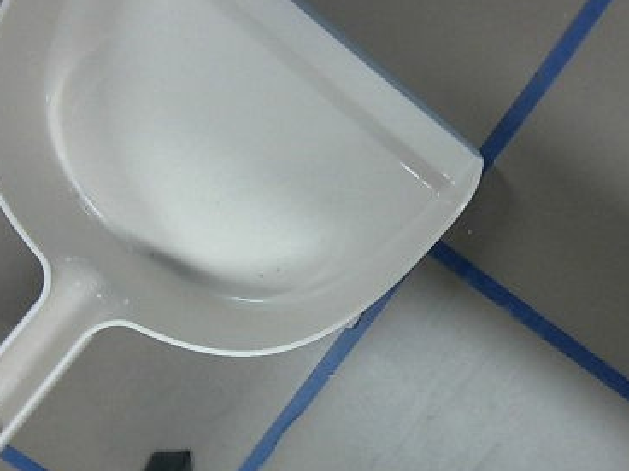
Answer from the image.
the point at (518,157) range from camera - 41.3 cm.
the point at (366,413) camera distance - 42.8 cm.
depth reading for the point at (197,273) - 42.9 cm.
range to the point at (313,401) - 42.9 cm.
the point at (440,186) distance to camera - 41.6 cm.
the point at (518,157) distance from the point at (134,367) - 23.6 cm.
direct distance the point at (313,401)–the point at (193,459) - 7.5 cm.
